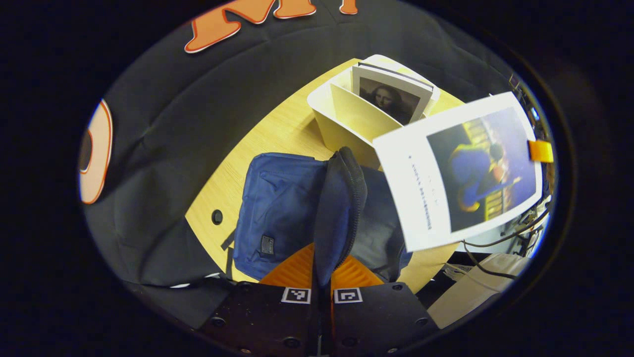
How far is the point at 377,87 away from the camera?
0.261 meters

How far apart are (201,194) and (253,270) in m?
0.383

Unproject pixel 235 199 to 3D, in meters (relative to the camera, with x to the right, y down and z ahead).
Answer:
(-0.242, 0.059, 0.429)

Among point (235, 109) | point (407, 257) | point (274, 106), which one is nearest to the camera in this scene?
point (407, 257)

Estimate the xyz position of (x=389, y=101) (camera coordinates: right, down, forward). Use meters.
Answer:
(0.161, -0.199, 0.281)

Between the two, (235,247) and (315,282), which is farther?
(235,247)

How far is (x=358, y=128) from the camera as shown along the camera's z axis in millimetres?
387

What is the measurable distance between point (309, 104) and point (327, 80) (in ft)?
1.211

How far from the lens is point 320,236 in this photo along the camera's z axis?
11.8cm

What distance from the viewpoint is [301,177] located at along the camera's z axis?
1.038 ft

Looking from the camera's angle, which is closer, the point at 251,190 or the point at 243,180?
the point at 251,190

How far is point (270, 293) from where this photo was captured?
0.061m

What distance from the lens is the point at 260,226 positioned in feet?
0.967

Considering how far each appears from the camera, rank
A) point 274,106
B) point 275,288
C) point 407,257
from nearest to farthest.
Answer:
point 275,288
point 407,257
point 274,106

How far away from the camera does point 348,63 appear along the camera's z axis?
52.3cm

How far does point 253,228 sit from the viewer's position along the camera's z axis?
0.296 m

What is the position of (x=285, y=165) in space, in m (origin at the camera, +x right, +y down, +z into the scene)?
(-0.064, -0.038, 0.324)

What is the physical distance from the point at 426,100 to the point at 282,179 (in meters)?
0.344

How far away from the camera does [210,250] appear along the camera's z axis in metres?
0.400

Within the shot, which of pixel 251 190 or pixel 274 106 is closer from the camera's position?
pixel 251 190

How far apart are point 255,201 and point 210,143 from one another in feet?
0.841

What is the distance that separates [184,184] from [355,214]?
1.695 feet

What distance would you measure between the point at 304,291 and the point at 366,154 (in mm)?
294
